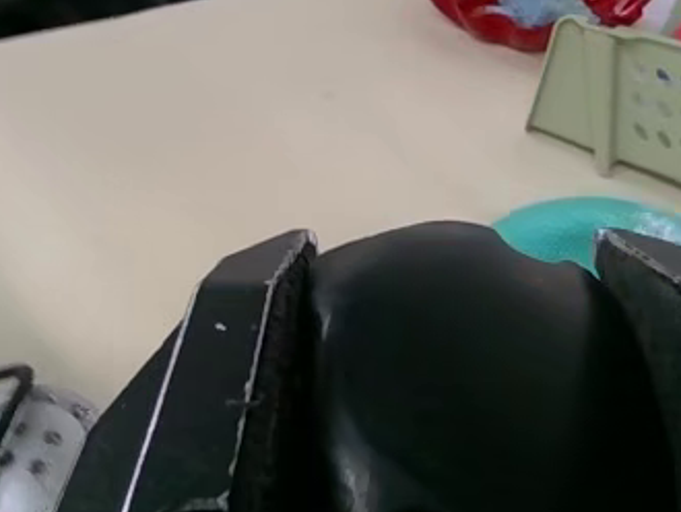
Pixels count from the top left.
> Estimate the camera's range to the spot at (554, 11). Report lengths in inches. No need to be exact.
Its depth is about 28in.
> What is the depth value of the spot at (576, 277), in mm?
90mm or so.
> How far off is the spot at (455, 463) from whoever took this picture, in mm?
The spot at (455, 463) sits about 69mm away.
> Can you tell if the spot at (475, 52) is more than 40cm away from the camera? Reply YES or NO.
YES.
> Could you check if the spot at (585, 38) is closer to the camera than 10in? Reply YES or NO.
NO.
